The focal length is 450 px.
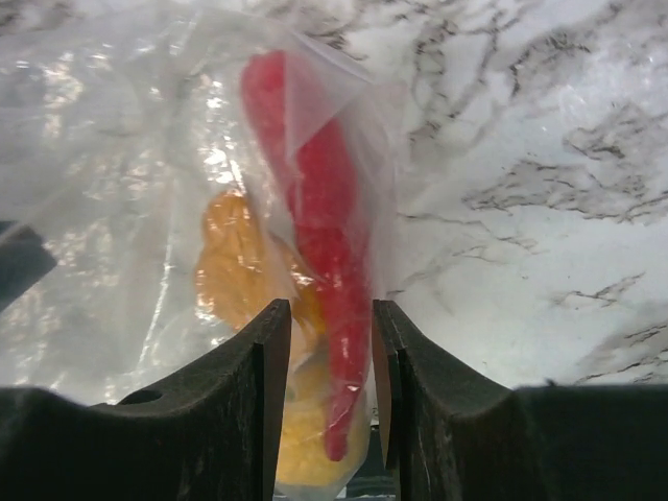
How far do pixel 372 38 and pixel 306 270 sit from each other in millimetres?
93

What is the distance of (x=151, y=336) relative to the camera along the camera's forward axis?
270 mm

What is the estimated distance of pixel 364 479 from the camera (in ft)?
0.86

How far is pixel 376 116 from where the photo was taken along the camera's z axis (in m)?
0.17

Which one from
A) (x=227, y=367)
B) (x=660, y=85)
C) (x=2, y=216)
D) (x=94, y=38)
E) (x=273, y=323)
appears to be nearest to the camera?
(x=227, y=367)

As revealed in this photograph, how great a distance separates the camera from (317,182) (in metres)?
0.18

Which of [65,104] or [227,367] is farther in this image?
[65,104]

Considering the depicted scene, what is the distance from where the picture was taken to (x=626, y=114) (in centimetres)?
14.7

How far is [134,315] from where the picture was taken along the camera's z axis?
0.871ft

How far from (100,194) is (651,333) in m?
0.26

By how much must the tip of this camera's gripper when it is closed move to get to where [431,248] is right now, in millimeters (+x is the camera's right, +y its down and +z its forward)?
(42, -20, 42)

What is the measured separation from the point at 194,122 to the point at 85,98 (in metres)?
0.05

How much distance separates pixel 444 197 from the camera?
17.9 centimetres

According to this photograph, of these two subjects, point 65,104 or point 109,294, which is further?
point 109,294

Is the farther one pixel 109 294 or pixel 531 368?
pixel 109 294

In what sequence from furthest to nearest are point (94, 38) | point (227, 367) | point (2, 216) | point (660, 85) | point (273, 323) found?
point (2, 216) > point (94, 38) > point (660, 85) > point (273, 323) > point (227, 367)

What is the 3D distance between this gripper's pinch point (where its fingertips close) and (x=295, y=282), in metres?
0.05

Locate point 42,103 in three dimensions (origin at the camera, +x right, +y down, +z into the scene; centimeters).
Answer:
(-13.4, -6.7, 21.2)

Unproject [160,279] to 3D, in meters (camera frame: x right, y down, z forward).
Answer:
(-0.093, 0.015, 0.246)

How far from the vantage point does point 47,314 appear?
0.29 metres

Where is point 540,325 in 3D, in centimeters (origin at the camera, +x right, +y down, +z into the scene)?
(9.0, 3.3, 19.4)

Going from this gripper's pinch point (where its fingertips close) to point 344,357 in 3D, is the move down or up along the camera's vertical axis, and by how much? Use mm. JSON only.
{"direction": "down", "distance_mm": 27}

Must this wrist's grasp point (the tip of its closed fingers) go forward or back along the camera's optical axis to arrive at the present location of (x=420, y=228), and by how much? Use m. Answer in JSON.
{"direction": "forward", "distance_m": 0.039}

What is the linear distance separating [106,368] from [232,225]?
0.17m

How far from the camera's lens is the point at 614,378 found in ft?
0.64

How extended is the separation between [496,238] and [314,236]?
0.243 ft
